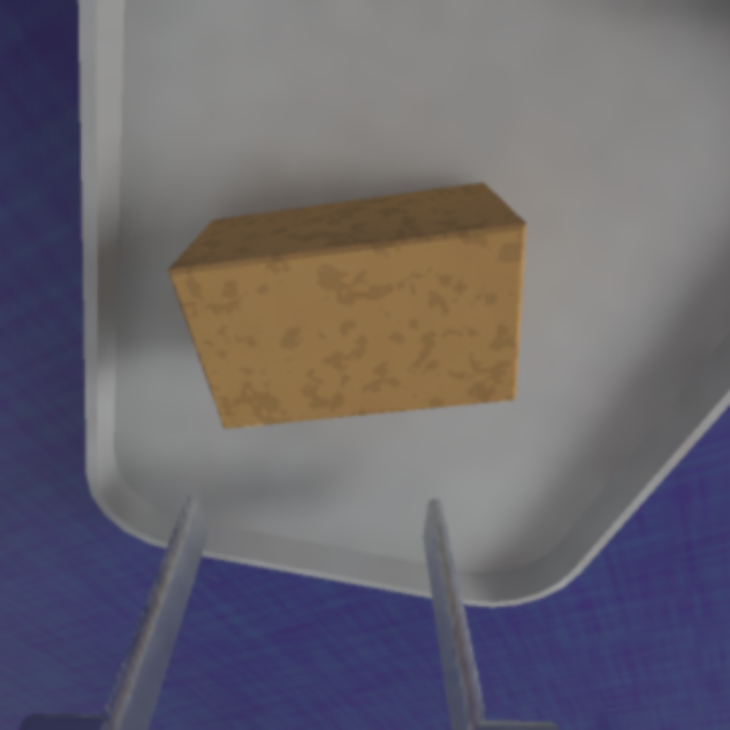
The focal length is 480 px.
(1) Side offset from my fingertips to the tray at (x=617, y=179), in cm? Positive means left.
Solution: -6.8
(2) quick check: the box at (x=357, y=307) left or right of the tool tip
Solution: right
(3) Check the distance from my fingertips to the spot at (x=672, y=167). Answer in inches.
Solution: 4.9
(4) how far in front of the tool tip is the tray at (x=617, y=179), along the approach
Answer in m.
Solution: 0.015
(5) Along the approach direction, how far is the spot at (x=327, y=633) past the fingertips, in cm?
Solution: 2.0
